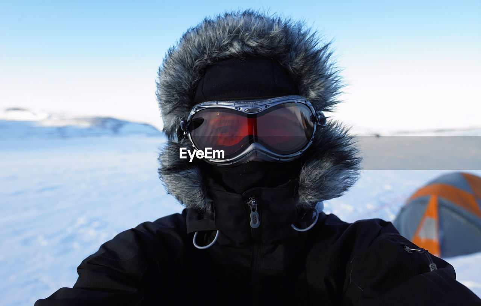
Q: Could you work out the distance between the fur trim at (302,70) and the jacket collar at (239,214), in m? No need to be exact.
A: 0.22
Q: how big is the goggle frame lengthwise
(Unit: m) No need to be exact.
A: 0.19
Q: Looking at the picture, what's the actual width of the fur trim at (302,70), in m? No need to be exact.
A: 0.30
